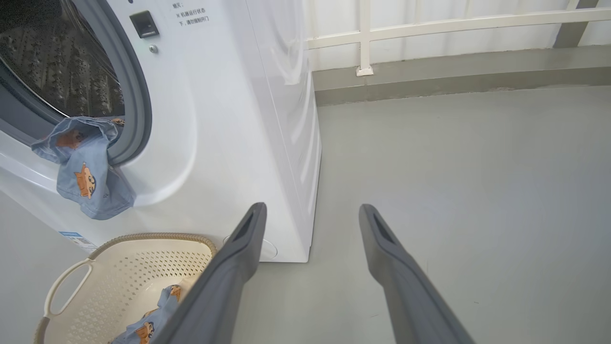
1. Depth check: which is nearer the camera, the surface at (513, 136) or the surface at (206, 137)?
the surface at (206, 137)
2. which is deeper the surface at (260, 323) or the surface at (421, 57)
the surface at (421, 57)
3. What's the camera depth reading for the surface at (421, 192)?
around 59 cm
